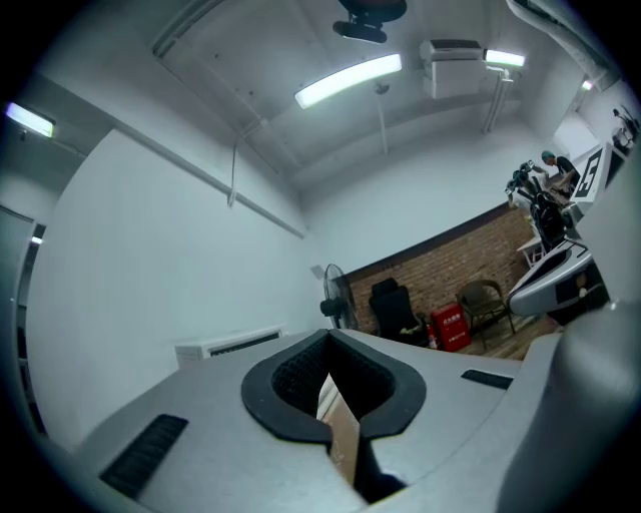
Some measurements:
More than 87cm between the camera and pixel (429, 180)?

yes

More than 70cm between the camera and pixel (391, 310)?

yes

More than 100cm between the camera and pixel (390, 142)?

yes

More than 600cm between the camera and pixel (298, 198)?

no

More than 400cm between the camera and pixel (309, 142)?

no

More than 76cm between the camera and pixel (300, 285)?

yes

